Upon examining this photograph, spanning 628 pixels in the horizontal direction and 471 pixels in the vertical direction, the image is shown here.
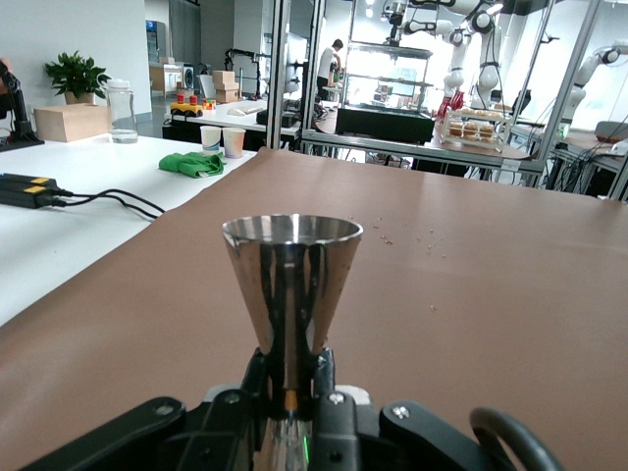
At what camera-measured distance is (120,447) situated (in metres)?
0.094

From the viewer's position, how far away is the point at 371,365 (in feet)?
1.318

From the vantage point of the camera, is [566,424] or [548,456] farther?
[566,424]

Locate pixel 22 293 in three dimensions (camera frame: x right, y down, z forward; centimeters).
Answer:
(-35.7, 6.5, 45.7)

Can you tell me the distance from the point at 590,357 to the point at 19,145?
137.6 centimetres

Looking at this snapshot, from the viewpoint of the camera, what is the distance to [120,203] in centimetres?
76.0

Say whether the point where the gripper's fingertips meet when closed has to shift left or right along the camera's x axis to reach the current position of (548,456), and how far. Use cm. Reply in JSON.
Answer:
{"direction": "right", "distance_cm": 6.7}

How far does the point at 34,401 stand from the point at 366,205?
71.4 centimetres

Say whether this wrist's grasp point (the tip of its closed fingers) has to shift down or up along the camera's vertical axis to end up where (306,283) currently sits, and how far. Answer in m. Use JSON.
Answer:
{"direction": "up", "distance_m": 0.048}

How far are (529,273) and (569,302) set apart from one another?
91 mm

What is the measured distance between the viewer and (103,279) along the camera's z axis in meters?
0.494

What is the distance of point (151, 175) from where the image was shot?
0.961 metres

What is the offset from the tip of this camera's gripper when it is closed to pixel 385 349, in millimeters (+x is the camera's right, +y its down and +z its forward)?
(87, 62, 264)

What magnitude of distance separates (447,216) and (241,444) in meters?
0.871

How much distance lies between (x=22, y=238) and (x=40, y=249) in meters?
0.053

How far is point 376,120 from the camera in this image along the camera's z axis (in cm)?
190.0

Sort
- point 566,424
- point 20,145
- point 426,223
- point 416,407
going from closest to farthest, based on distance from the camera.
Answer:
point 416,407 < point 566,424 < point 426,223 < point 20,145

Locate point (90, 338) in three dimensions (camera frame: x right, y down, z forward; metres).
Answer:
(-0.235, 0.102, 0.391)

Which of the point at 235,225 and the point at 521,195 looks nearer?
the point at 235,225

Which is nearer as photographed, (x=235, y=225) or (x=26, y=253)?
(x=235, y=225)

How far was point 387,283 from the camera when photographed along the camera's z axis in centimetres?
57.1

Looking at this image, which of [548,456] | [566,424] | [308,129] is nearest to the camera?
[548,456]

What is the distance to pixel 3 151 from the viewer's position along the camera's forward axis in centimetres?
100.8

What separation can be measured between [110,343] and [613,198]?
1.489 metres

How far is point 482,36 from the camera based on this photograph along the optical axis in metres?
2.212

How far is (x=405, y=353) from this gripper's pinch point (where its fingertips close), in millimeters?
290

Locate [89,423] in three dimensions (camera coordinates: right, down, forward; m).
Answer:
(-0.182, 0.147, 0.302)
